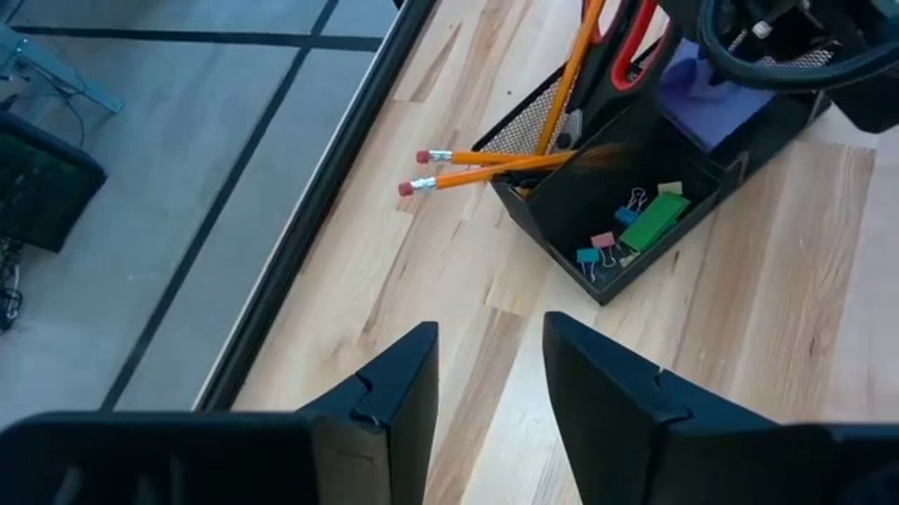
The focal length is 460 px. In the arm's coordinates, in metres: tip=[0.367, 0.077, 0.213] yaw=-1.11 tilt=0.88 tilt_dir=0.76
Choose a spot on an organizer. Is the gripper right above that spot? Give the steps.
Organizer: pixel (566, 209)
Going straight down, the gripper lands at: (585, 433)
Offset right in the image ≈ 0.012 m (as if seen from straight overhead; perspective puts the point's pixel left of the landing spot)
Offset up in the image ≈ 0.134 m
Image right, in the arm's axes = (cos(yaw), sin(yaw)) = (cos(-1.11), sin(-1.11)) = (0.445, -0.896)
Image up, in the arm's axes = (-sin(yaw), cos(yaw)) = (0.896, 0.445)
Move = offset right × image right + offset up × image up = 0.012 × (0.445, -0.896) + 0.134 × (0.896, 0.445) = (0.125, 0.049) m
Target = tip + move = (0.367, 0.077) + (0.125, 0.049) = (0.492, 0.126) m
Length of the move = √(0.125² + 0.049²) = 0.134 m
Lined up (within 0.02 m)? 0.134 ≥ 0.02, so no
